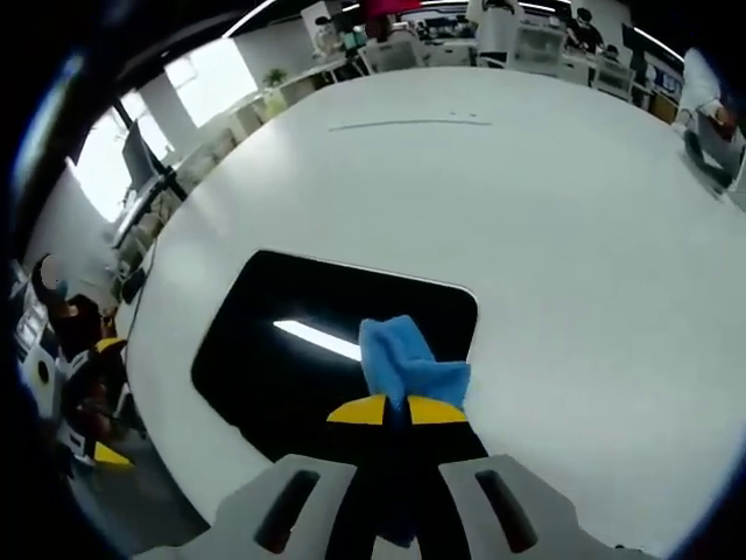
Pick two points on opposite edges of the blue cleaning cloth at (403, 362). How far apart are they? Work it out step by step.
True size: about 5.2 cm
Endpoints: (361, 362), (464, 362)
Size in pixels = 464 - 361 = 103 px
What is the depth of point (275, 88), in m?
2.519
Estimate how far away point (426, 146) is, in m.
0.279
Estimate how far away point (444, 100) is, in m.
0.371
